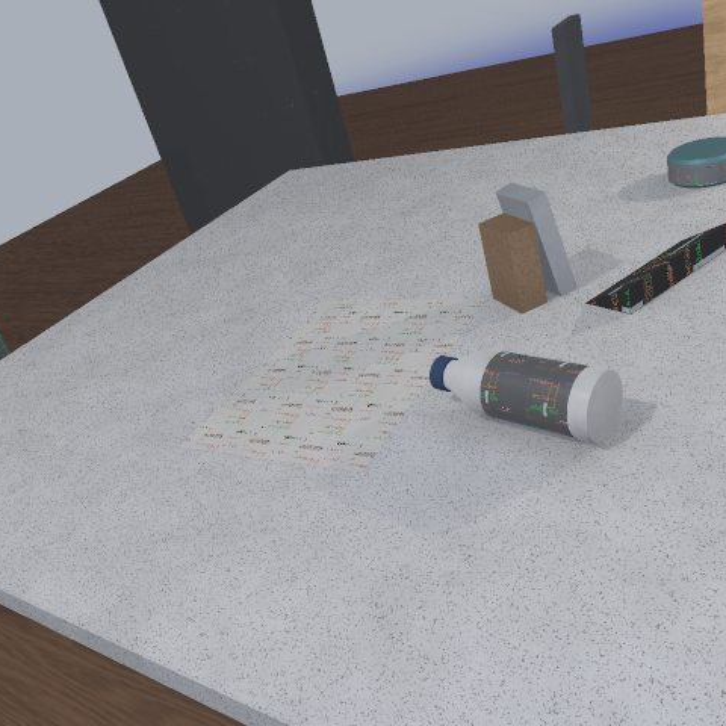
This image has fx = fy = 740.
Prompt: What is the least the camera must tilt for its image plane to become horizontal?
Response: Approx. 62 deg.

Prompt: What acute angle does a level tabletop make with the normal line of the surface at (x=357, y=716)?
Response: Approx. 90 deg.

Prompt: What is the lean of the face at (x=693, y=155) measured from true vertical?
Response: Approx. 88 deg.

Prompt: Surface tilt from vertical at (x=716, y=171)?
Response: Approx. 0 deg.

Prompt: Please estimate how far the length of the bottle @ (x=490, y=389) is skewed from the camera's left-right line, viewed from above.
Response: Approx. 41 deg.

